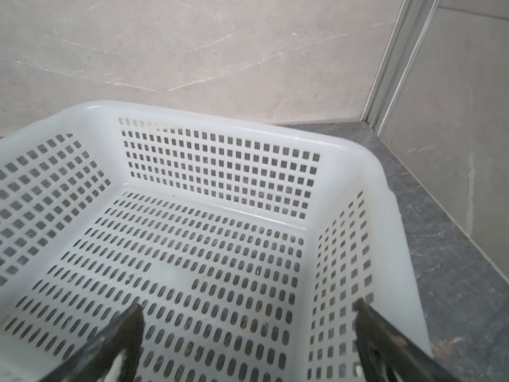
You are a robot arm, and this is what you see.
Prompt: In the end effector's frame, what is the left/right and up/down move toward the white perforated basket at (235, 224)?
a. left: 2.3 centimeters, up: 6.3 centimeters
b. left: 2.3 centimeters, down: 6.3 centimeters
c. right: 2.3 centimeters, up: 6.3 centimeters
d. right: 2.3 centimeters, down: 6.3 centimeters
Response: b

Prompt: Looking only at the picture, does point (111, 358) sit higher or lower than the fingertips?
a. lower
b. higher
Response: a

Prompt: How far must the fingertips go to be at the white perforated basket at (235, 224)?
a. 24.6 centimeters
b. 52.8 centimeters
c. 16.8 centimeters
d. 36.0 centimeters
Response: c

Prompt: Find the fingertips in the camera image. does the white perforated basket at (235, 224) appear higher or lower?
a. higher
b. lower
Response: a

